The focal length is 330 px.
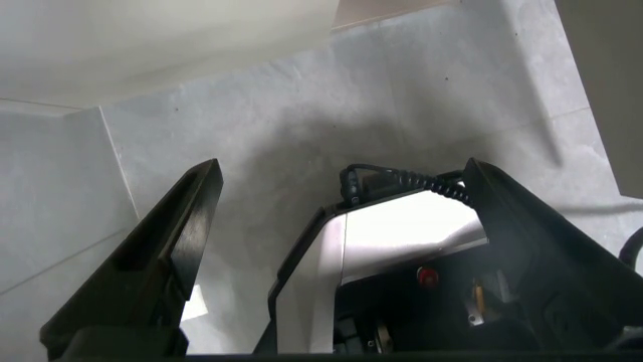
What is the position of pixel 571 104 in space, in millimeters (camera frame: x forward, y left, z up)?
(676, -530, 169)

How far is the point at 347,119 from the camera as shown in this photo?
0.653 metres

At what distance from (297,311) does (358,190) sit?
193 millimetres

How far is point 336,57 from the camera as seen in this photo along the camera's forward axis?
630 millimetres

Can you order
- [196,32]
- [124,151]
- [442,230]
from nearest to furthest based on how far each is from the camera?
[196,32], [442,230], [124,151]

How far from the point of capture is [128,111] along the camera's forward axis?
0.620m

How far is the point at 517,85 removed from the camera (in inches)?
26.10

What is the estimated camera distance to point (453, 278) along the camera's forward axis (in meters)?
0.474

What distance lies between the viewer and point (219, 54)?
0.389 meters

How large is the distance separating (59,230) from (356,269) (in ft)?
1.443

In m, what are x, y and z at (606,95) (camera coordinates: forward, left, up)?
(0.519, -0.464, 0.145)

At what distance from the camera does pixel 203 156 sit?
64.2 centimetres

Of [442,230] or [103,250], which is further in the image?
[103,250]

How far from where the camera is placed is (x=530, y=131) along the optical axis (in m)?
0.681

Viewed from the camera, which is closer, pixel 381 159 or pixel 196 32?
pixel 196 32

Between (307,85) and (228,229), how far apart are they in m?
0.332

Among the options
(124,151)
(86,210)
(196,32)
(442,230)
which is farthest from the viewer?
(124,151)

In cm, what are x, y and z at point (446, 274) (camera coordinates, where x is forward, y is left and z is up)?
(47.0, -18.5, -12.9)

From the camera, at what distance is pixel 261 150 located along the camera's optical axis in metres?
0.652

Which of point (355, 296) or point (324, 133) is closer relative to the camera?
point (355, 296)

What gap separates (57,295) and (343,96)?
56.3 cm

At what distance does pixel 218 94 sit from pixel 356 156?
0.295m

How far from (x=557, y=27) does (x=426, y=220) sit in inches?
21.05
